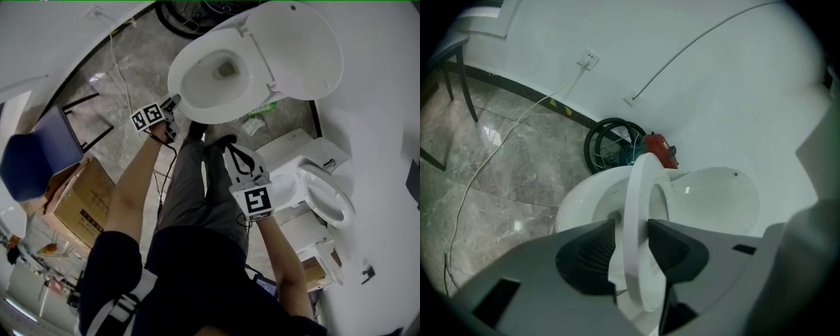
A straight line from the surface at (x=553, y=108) to the black hose coil @ (x=612, y=142) would be 21.3in long.
A straight line from the surface at (x=693, y=180) to the surface at (x=671, y=94) would be 22.3in long.
A straight line from the surface at (x=687, y=205) to the surface at (x=697, y=216) would be 2.7in long.
A straight line from the surface at (x=585, y=127) to the surface at (x=561, y=124) would be 7.2in long.
In camera coordinates, the black hose coil @ (x=612, y=142) has a depth of 35.3in.
Relative to the camera, the surface at (x=693, y=180) sits at a depth of 16.7in.
The surface at (x=553, y=108) sits 21.1in from the camera.
Measured from the camera, the surface at (x=697, y=216) is 15.2in away.
